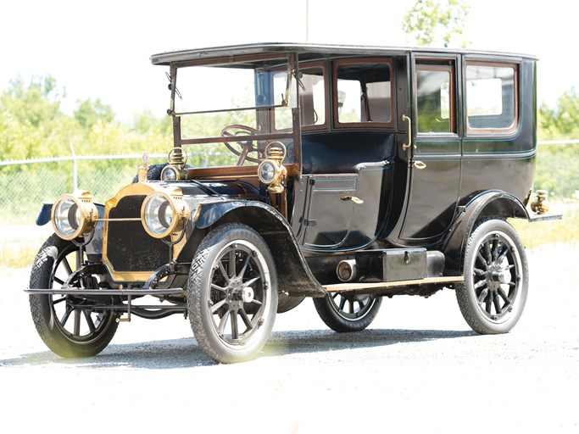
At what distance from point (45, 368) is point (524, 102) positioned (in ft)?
17.0

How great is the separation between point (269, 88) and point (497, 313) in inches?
113

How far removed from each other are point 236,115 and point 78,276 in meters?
2.01

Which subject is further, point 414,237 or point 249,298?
point 414,237

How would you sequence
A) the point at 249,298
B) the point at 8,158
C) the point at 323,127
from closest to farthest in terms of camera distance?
the point at 249,298
the point at 323,127
the point at 8,158

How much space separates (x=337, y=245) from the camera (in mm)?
9789

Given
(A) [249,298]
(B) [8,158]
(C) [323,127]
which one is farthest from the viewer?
(B) [8,158]

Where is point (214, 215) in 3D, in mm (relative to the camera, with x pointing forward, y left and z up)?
(8391, 529, 9)

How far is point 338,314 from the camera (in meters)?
11.1

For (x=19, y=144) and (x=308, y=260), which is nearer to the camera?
(x=308, y=260)

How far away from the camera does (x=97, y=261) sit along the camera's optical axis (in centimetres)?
909

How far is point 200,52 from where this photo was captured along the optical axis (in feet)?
31.4

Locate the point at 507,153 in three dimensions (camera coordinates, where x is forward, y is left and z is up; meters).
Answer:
(10.89, -1.98, 0.58)

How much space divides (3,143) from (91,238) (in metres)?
32.4

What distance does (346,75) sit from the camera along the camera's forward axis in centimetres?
1021

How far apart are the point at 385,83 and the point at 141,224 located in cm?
266

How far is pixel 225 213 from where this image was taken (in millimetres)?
8469

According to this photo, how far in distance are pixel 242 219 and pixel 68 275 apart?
4.68ft

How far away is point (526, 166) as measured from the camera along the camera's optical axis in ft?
36.4

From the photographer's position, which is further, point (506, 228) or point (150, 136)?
point (150, 136)

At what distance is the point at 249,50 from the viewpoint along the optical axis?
915 centimetres

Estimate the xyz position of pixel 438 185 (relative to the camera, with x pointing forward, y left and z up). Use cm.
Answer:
(1037, -129, 28)

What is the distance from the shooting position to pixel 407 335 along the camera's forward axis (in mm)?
10680
